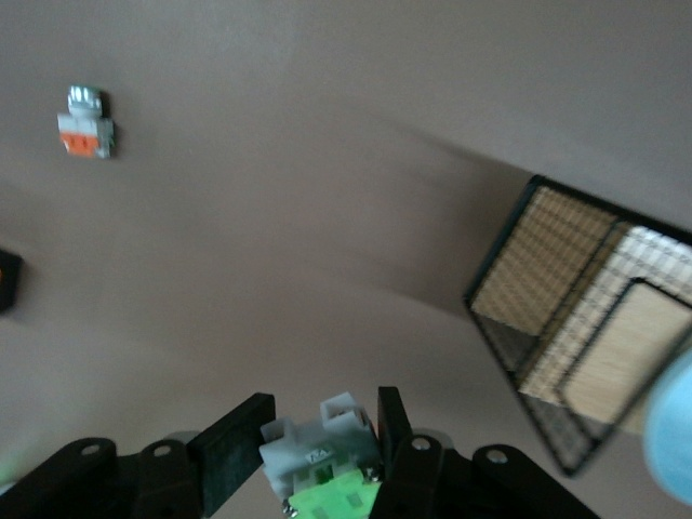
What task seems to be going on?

A gripper seems to be picking up or moving small parts, perhaps to put them in the basket.

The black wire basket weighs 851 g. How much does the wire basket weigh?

851 g

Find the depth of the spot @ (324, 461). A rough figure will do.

Its depth is about 134 mm.

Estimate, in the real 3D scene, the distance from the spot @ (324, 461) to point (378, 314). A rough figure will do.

Estimated: 360 mm.

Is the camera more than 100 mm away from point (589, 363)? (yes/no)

Yes

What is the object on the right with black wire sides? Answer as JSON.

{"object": "black wire mesh basket"}

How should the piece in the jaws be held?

Gently but firmly, by its sides

